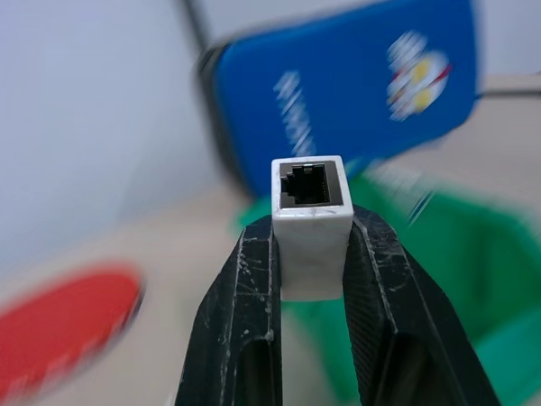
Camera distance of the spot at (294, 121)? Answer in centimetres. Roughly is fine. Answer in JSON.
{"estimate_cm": 39}
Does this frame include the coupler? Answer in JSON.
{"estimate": true}
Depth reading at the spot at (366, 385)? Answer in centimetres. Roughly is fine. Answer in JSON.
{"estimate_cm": 7}
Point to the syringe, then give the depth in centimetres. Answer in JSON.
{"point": null, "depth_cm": null}
